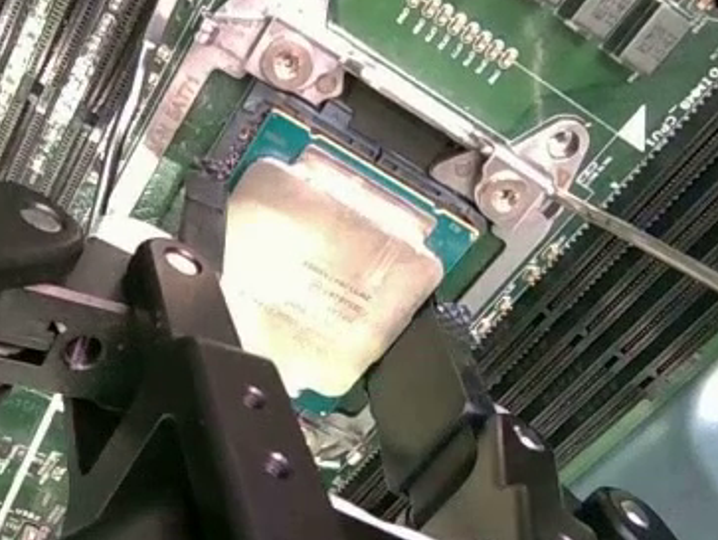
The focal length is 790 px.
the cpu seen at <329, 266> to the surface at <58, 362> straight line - 5.9 cm.
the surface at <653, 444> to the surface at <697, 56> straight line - 8.5 cm.
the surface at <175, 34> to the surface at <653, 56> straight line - 7.8 cm.
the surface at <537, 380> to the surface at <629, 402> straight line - 2.3 cm.
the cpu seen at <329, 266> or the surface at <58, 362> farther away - The cpu seen at <329, 266>.
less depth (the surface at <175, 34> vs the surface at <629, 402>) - The surface at <175, 34>.
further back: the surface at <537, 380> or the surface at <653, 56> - The surface at <537, 380>.
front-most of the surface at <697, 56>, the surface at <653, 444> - The surface at <697, 56>.
